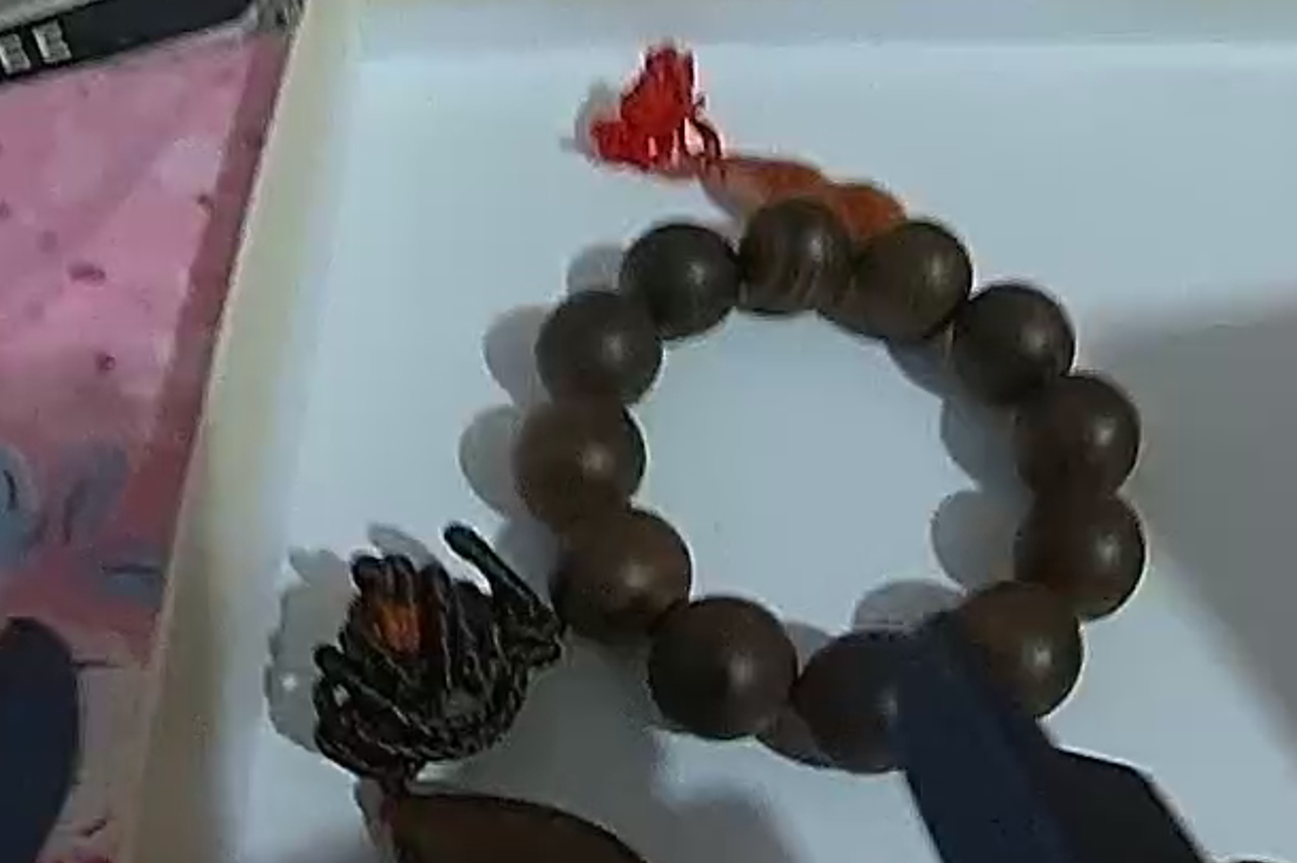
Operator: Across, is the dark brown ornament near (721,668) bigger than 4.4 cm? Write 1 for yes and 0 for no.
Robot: 0
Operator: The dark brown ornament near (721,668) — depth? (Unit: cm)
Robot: Approximately 15.8 cm
